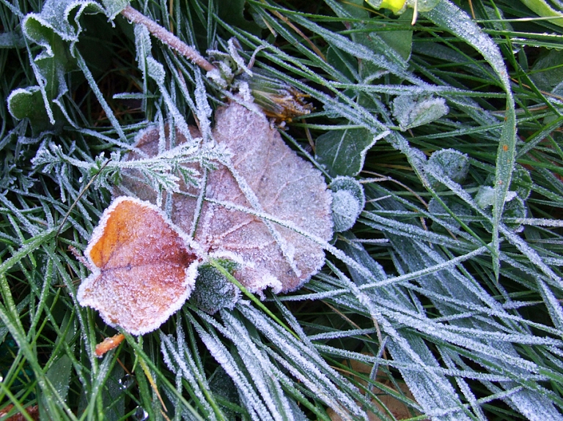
Operator: What's the z-distance of the leaf stem from the camera?
A: 11.1 centimetres
B: 27.2 centimetres
C: 17.4 centimetres
Robot: C
